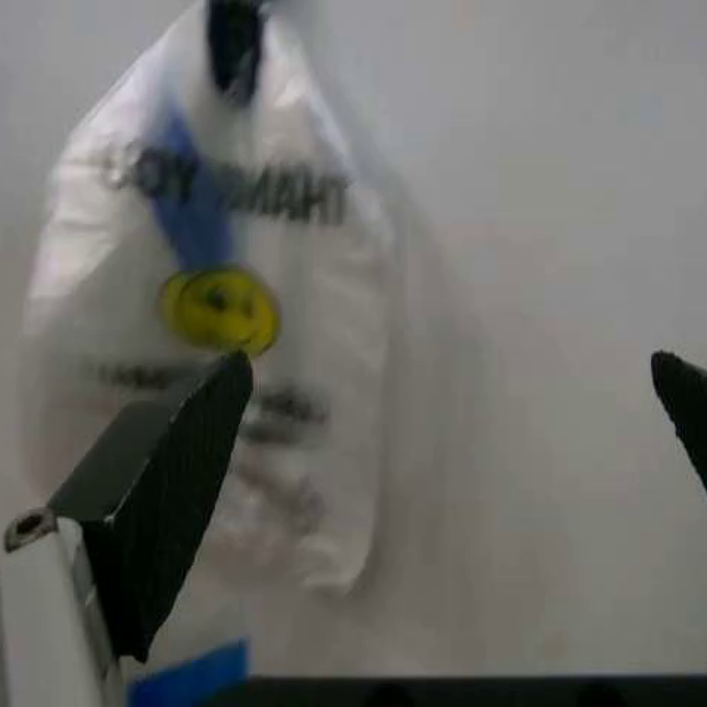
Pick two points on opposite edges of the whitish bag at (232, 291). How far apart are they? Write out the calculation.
Actual span ~ 30.6 cm
Edge pixels: (33, 276), (387, 304)
Span in the image = sqrt((387 - 33)**2 + (304 - 276)**2) = 355 px
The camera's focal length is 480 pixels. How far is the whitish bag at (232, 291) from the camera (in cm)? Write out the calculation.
Distance = focal length * actual span / span in the image = 480 * 30.6 / 355 = 41.4 cm
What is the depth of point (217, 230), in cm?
44.0
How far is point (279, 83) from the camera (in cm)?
40.4
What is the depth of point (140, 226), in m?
0.411
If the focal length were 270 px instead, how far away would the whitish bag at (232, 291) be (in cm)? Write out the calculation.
Distance = focal length * actual span / span in the image = 270 * 30.6 / 355 = 23.3 cm
